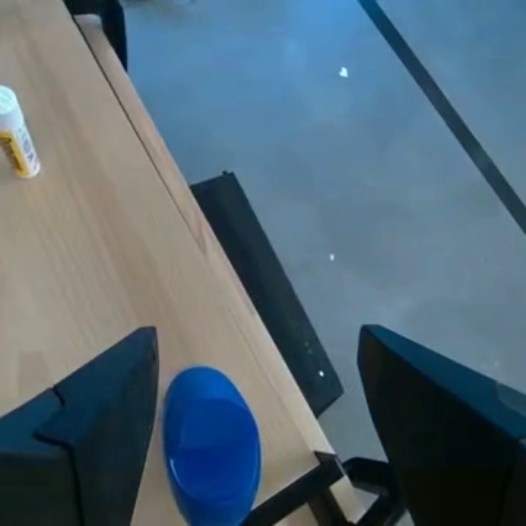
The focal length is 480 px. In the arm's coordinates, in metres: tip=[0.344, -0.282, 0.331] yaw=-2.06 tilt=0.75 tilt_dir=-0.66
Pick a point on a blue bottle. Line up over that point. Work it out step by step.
Blue bottle: at (212, 440)
Where the gripper would land: (208, 392)
Error right in the picture ≈ 0.001 m
Error up in the picture ≈ -0.020 m
Picture right, in the arm's axes = (cos(yaw), sin(yaw)) = (cos(-2.06), sin(-2.06)) = (-0.470, -0.883)
Picture up, in the arm's axes = (-sin(yaw), cos(yaw)) = (0.883, -0.470)
Move = error right × picture right + error up × picture up = 0.001 × (-0.470, -0.883) + (-0.020) × (0.883, -0.470) = (-0.018, 0.009) m
New position = tip + move = (0.344, -0.282) + (-0.018, 0.009) = (0.326, -0.273) m
Length of the move = √((-0.018)² + 0.009²) = 0.02012 m
Lined up to begin with (within 0.02 m)? 0.02012 ≥ 0.02, so no
